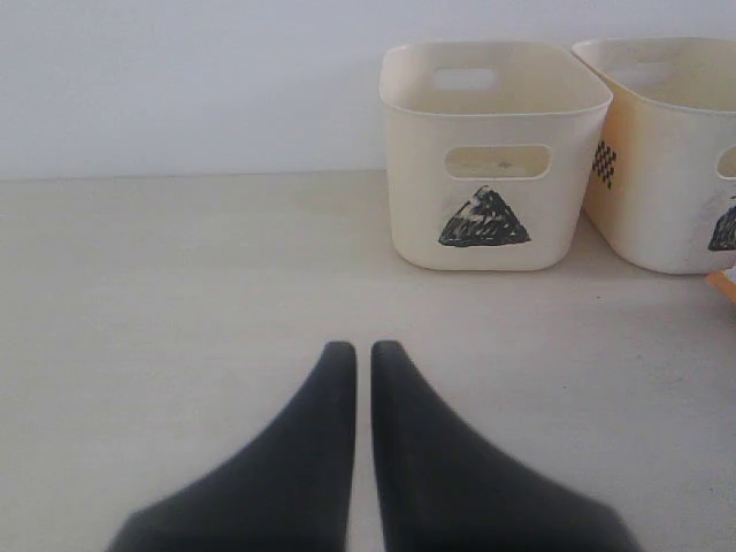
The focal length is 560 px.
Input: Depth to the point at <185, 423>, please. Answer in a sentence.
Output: The depth of the point at <185, 423> is 0.353 m.
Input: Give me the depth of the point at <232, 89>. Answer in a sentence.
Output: The point at <232, 89> sits 0.643 m from the camera.
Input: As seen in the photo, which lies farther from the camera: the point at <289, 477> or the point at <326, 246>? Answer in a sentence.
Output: Measured from the camera, the farther of the point at <289, 477> and the point at <326, 246> is the point at <326, 246>.
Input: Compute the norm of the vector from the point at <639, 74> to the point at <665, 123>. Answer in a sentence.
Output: The point at <665, 123> lies at a distance from the point at <639, 74> of about 0.246 m.
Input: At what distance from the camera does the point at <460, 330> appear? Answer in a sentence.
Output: The distance between the lens and the point at <460, 330> is 0.424 m.
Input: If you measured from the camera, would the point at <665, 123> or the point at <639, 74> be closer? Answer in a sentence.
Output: Of the point at <665, 123> and the point at <639, 74>, nearest the camera position is the point at <665, 123>.
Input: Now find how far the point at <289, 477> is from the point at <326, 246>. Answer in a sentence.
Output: The point at <289, 477> lies at a distance from the point at <326, 246> of about 0.474 m.
